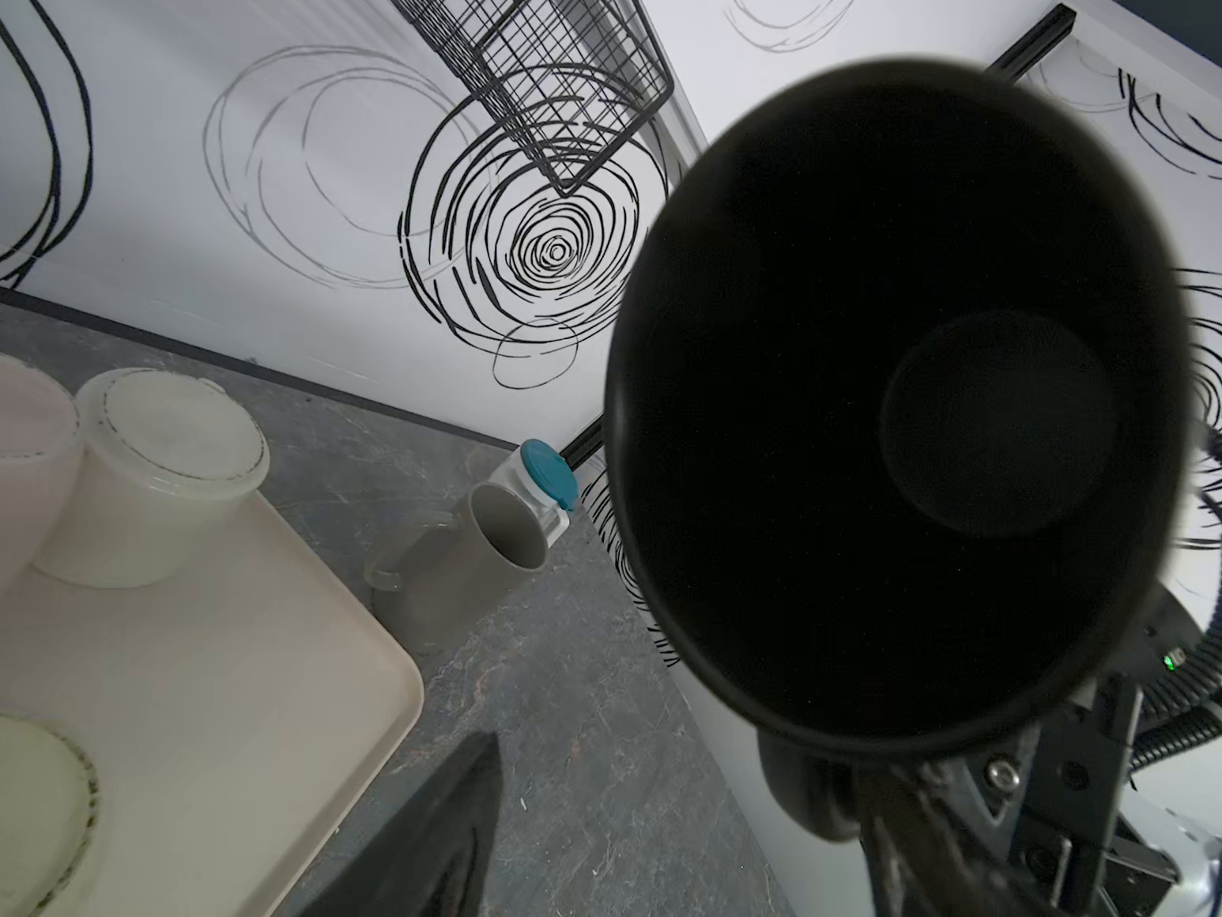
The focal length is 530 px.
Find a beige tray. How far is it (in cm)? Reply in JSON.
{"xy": [232, 688], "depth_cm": 29.9}
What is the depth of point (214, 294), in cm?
43.1
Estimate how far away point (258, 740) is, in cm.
29.4
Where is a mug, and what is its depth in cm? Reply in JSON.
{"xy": [443, 575], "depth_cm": 38.9}
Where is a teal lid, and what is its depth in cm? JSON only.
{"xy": [543, 460], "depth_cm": 61.3}
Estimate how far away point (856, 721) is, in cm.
7.9
